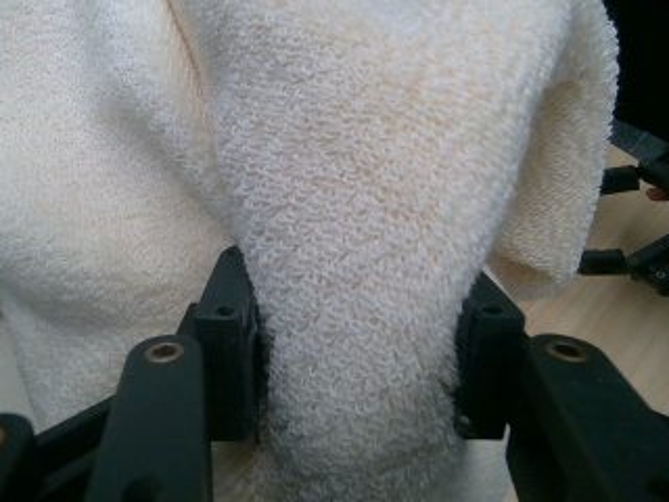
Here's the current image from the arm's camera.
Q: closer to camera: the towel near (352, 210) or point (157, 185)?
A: towel near (352, 210)
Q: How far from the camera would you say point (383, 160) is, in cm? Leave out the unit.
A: 7.9
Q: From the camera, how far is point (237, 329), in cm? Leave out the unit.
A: 7.3
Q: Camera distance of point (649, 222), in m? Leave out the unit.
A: 0.463
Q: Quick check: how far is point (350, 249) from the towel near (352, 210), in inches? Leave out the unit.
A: 0.3
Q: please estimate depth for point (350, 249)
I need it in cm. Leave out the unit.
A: 7.9
